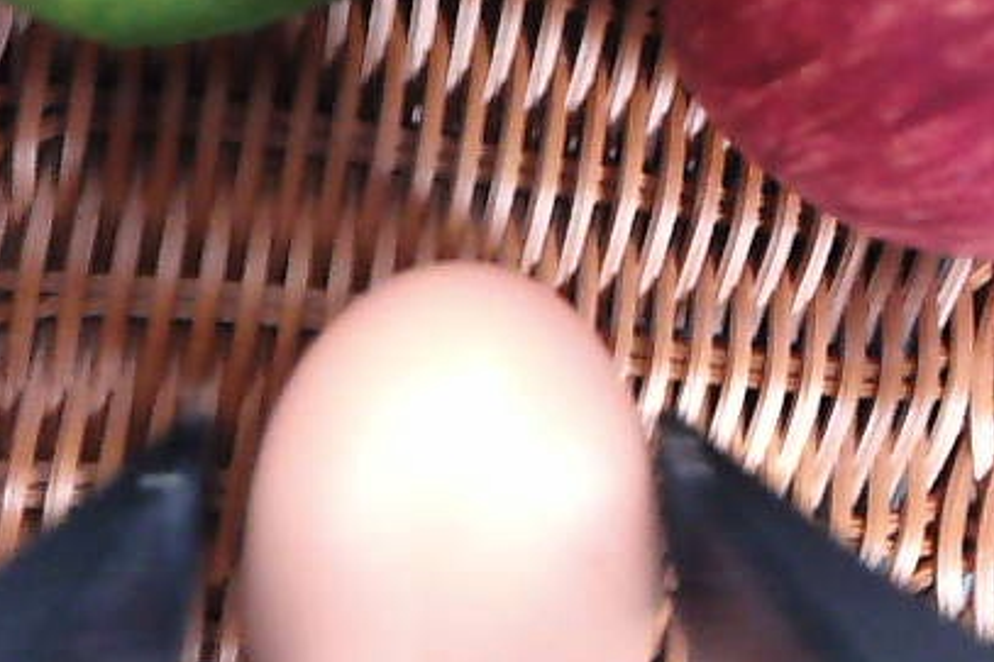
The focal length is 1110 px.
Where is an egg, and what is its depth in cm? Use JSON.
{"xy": [450, 594], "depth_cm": 10.0}
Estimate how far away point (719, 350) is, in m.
0.15
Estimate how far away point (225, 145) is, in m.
0.14
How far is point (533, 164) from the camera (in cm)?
14.1
